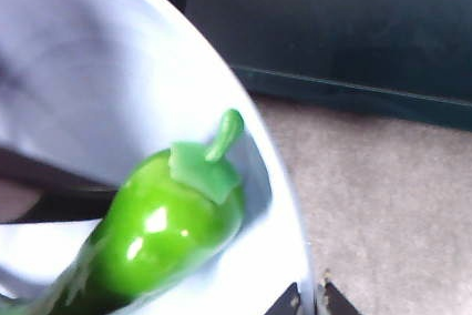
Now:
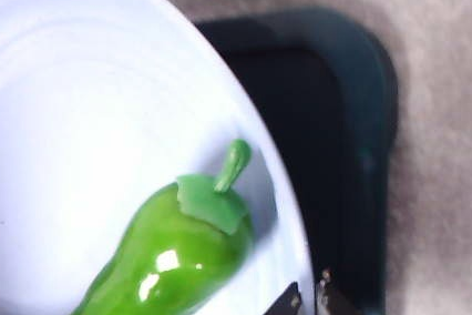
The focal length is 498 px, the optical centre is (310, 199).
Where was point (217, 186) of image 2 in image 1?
moved
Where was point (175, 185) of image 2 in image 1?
moved
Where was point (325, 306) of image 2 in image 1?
on the gripper
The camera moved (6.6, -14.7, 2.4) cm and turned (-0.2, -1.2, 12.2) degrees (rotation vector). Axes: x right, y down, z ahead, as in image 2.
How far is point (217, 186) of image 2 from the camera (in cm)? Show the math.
Match in image 1: it moved, so can't triangulate
Estimated depth ≈ 13.2 cm
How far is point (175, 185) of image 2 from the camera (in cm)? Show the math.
Match in image 1: it moved, so can't triangulate
Estimated depth ≈ 13.2 cm
